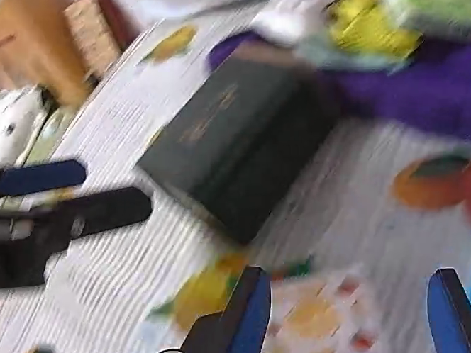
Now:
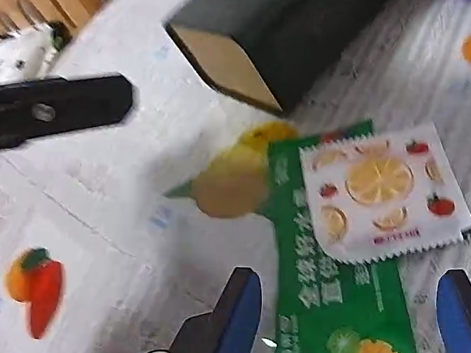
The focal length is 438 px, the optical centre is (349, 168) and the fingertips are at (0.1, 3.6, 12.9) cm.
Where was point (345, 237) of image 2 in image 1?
out of view
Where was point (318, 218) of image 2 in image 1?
[267, 350]
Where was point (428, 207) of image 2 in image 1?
[352, 343]
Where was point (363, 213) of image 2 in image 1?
[302, 346]
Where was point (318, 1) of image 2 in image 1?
[263, 152]
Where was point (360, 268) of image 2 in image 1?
out of view
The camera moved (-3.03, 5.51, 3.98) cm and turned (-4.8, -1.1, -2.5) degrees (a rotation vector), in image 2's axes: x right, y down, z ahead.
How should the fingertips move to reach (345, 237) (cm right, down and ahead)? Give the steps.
Same point in image 1: out of view, so can't triangulate
Estimated depth ≈ 17.9 cm
Right of the camera = (x − centre x) × depth ÷ focal length = (345 − 349) × 17.9 ÷ 438 = -0.2 cm
Down from the camera = (y − centre y) × depth ÷ focal length = (237 − 168) × 17.9 ÷ 438 = 2.8 cm
Offset = (right, down, depth) − fingertips = (-0.2, 2.8, 17.9) − (0.1, 3.6, 12.9) = (-0.3, -0.8, 5.0) cm
Between the fingers? no
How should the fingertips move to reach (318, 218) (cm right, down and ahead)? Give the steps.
Same point in image 1: (267, 350)
Lens distortion: too large to triangulate
Estimated depth ≈ 18.4 cm
Right of the camera = (x − centre x) × depth ÷ focal length = (318 − 349) × 18.4 ÷ 438 = -1.3 cm
Down from the camera = (y − centre y) × depth ÷ focal length = (218 − 168) × 18.4 ÷ 438 = 2.1 cm
Offset = (right, down, depth) − fingertips = (-1.3, 2.1, 18.4) − (0.1, 3.6, 12.9) = (-1.4, -1.5, 5.5) cm
Between the fingers? no
